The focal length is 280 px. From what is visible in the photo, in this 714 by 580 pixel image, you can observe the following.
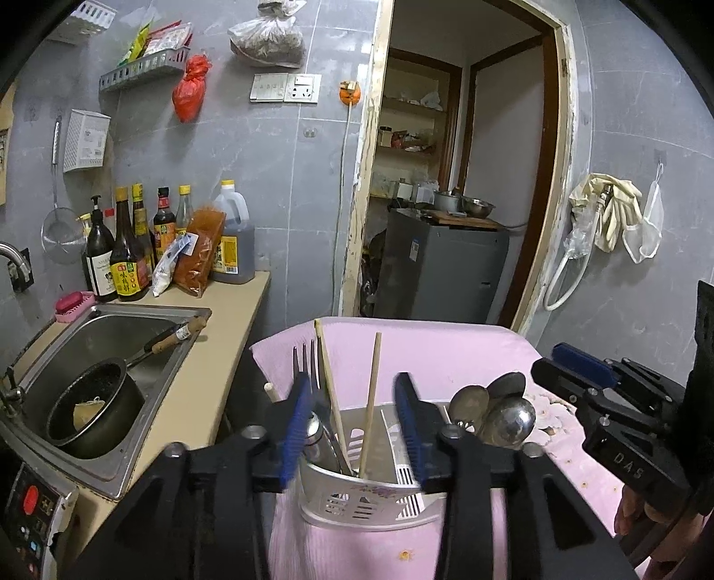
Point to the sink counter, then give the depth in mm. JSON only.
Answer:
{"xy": [210, 357], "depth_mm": 391}

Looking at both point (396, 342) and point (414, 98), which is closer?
point (396, 342)

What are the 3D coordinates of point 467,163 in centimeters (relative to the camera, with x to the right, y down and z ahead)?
(80.2, -103.0, 159.3)

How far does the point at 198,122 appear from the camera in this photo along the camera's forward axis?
50.5 centimetres

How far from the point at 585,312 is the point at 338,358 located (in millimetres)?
935

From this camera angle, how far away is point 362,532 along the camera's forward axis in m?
0.20

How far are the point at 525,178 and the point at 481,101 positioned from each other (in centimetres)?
78.8

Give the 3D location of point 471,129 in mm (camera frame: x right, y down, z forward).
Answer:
(824, -1269, 1473)

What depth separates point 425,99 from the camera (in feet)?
4.99

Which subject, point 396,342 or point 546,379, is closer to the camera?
point 546,379

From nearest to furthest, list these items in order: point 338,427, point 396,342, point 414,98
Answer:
point 338,427 < point 396,342 < point 414,98

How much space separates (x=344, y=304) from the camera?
2.717ft

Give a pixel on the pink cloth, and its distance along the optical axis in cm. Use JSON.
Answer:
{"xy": [446, 353], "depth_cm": 48.1}

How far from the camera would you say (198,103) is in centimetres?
44.6

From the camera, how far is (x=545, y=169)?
29.27 inches

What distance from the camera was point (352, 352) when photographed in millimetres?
418

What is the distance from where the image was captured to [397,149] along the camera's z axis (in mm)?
1745

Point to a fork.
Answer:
(321, 383)

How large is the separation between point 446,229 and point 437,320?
464 millimetres

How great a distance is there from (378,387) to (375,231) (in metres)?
1.77
